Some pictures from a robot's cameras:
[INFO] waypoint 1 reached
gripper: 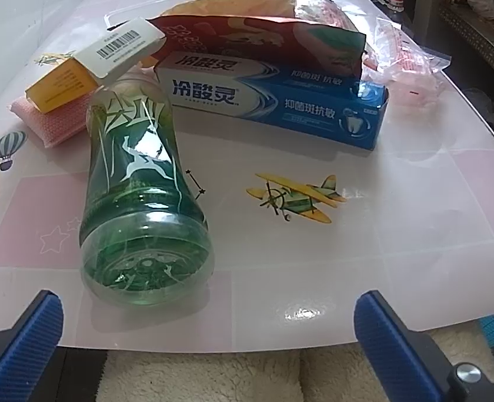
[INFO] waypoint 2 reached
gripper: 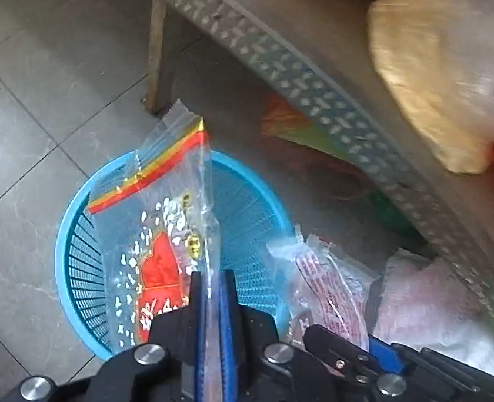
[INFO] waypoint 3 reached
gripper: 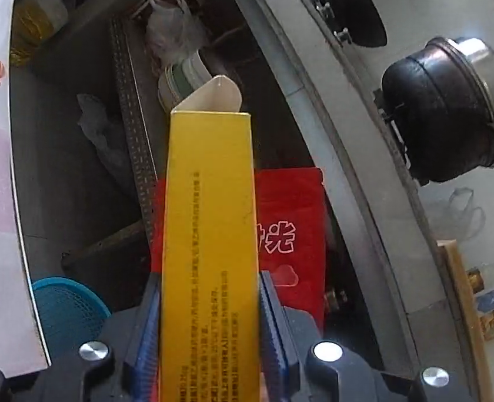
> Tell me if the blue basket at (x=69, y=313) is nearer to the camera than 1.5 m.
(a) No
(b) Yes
(b)
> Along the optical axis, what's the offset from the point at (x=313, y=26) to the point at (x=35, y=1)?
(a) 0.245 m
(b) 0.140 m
(a)
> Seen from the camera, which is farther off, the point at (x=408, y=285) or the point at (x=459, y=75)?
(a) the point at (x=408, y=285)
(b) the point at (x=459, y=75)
(b)
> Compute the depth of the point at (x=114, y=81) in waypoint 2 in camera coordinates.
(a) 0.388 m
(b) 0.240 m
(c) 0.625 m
(c)
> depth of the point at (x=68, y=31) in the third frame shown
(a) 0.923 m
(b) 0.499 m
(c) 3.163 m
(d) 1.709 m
(a)
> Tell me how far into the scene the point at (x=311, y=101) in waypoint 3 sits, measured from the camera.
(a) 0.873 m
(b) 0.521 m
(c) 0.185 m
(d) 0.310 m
(b)
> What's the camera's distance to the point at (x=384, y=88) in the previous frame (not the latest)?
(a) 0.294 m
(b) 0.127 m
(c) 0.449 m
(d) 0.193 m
(a)
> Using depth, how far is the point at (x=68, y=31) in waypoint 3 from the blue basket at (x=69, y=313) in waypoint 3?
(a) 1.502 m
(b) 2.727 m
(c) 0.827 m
(c)
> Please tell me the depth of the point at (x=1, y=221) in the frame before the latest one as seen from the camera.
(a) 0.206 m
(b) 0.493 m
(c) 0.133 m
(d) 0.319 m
(b)
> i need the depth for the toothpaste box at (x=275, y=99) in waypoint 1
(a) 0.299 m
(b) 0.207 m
(a)
